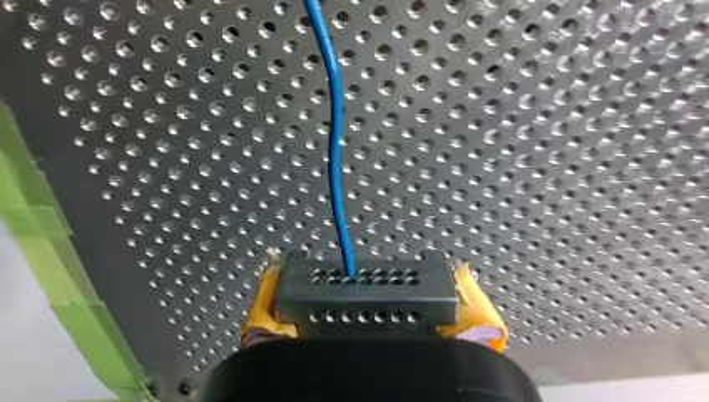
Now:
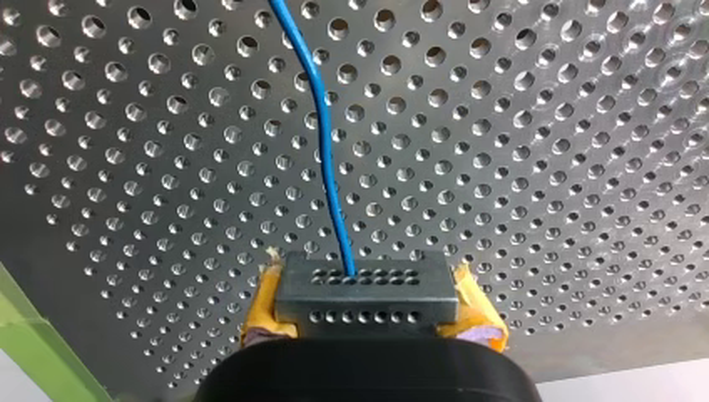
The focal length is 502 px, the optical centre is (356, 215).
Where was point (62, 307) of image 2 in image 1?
[116, 292]
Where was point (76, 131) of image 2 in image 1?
[151, 154]
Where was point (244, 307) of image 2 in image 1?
hidden
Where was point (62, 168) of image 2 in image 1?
[136, 181]
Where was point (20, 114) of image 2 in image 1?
[110, 139]
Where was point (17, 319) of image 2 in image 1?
[79, 300]
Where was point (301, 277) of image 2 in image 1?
on the gripper
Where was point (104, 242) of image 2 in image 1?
[158, 240]
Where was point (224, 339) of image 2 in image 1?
hidden
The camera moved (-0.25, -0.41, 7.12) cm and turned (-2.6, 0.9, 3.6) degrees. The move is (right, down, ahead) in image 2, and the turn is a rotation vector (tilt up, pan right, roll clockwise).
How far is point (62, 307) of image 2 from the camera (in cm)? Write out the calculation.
Same point in image 1: (116, 292)
Lens distortion: small
Without the rotation = (116, 292) rotated by (2.6, -0.9, -3.6) degrees = (112, 284)
Parallax in x = 112 - 62 = 50 px
Pixels from centre = 112 - 356 = -244 px
Depth = (focal length · move right - pixels from centre · move ahead) / parallax = (502 · (-0.25) - (-244) · 7.12) / 50 = (-125.5 - (-1737.28)) / 50 = 1611.78 / 50 = 32.2 cm
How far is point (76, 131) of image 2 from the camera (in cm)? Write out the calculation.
Same point in image 1: (151, 154)
Lens distortion: small
Without the rotation = (151, 154) rotated by (2.6, -0.9, -3.6) degrees = (136, 144)
Parallax in x = 136 - 76 = 60 px
Pixels from centre = 136 - 356 = -220 px
Depth = (focal length · move right - pixels from centre · move ahead) / parallax = (502 · (-0.25) - (-220) · 7.12) / 60 = (-125.5 - (-1566.4)) / 60 = 1440.9 / 60 = 24.0 cm
